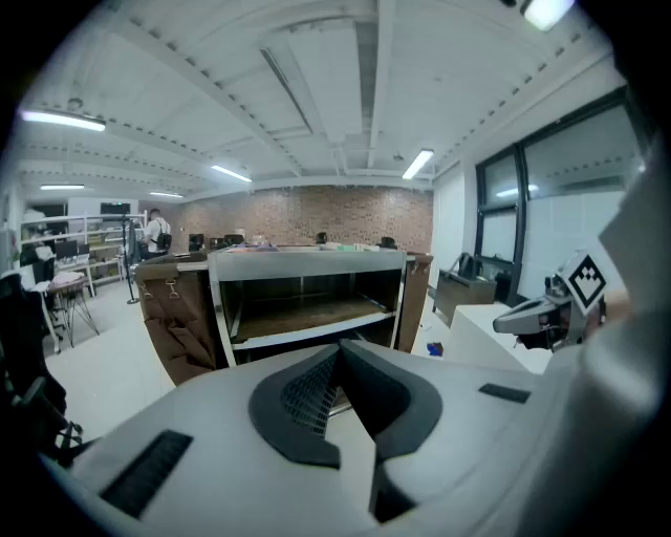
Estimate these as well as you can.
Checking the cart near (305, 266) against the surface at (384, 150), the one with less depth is the cart near (305, 266).
